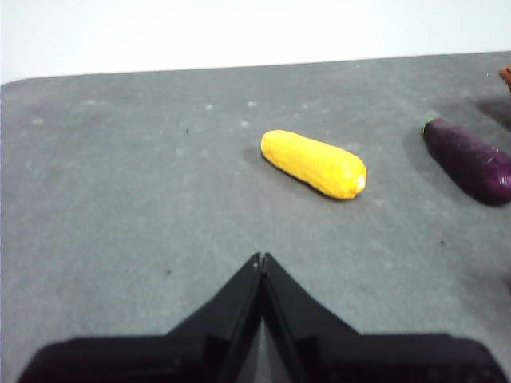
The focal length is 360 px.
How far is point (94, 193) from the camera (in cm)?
36.1
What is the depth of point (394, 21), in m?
0.691
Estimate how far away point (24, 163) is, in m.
0.412
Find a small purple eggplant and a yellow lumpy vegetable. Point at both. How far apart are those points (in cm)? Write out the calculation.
Small purple eggplant: at (470, 159), depth ≈ 34.6 cm
Yellow lumpy vegetable: at (313, 163), depth ≈ 34.7 cm
Offset across the image ≈ 14.9 cm
Depth offset = 34.7 - 34.6 = 0.1 cm
Straight-line distance = √(offset across the image² + depth offset²) = √(14.9² + 0.1²) = 14.9 cm
